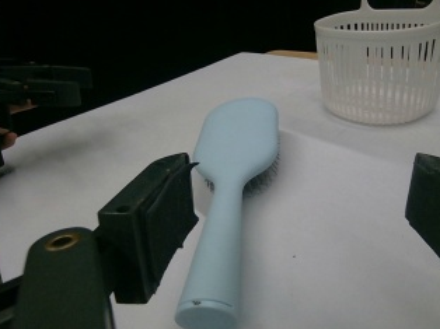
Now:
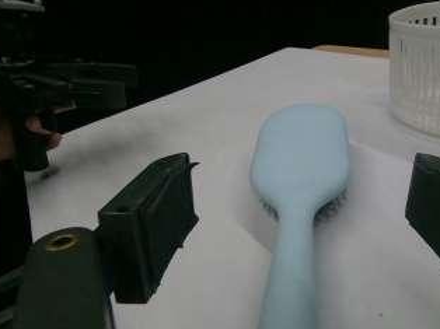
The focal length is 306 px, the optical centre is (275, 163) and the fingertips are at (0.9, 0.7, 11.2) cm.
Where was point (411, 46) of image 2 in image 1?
[334, 48]
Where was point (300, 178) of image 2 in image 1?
[233, 157]
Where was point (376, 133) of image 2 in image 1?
[310, 123]
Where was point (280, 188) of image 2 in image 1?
[216, 165]
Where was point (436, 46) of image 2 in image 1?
[354, 48]
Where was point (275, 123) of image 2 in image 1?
[217, 114]
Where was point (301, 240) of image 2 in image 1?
[230, 205]
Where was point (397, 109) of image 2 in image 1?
[328, 103]
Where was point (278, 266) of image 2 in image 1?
[208, 227]
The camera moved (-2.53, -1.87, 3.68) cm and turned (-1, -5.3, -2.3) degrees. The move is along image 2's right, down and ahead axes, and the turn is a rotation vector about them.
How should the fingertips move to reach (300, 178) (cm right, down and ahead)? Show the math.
Match in image 1: (233, 157)
Lens distortion: small
With the camera's turn undone = (233, 157) rotated by (1, 5.3, 2.3) degrees = (262, 151)
Shift in x = 262 − 300 = -38 px
Pixels from centre = 262 − 275 = -13 px
Depth = (focal length × move right − pixels from centre × move ahead) ÷ shift = (306 × (-2.53) − (-13) × 3.68) ÷ (-38) = (-774.18 − (-47.84)) ÷ (-38) = -726.34 ÷ (-38) = 19.1 cm
Right of the camera = (x − centre x) × depth ÷ focal length = (300 − 275) × 19.1 ÷ 306 = 1.6 cm
Down from the camera = (y − centre y) × depth ÷ focal length = (178 − 163) × 19.1 ÷ 306 = 0.9 cm
From the fingertips = (right, down, depth) − fingertips = (1.6, 0.9, 19.1) − (0.9, 0.7, 11.2) = (0.7, 0.2, 7.9) cm
If I closed now, would that point be between the fingertips? no
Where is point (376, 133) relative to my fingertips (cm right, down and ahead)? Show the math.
Match in image 1: (310, 123)
Lens distortion: small
With the camera's turn undone = (310, 123) rotated by (1, 5.3, 2.3) degrees = (341, 119)
Shift in x = 341 − 376 = -35 px
Pixels from centre = 341 − 275 = 66 px
Depth = (focal length × move right − pixels from centre × move ahead) ÷ shift = (306 × (-2.53) − 66 × 3.68) ÷ (-35) = (-774.18 − 242.88) ÷ (-35) = -1017.06 ÷ (-35) = 29.1 cm
Right of the camera = (x − centre x) × depth ÷ focal length = (376 − 275) × 29.1 ÷ 306 = 9.6 cm
Down from the camera = (y − centre y) × depth ÷ focal length = (133 − 163) × 29.1 ÷ 306 = -2.9 cm
From the fingertips = (right, down, depth) − fingertips = (9.6, -2.9, 29.1) − (0.9, 0.7, 11.2) = (8.7, -3.6, 17.9) cm
If I closed now, would that point be between the fingertips? no
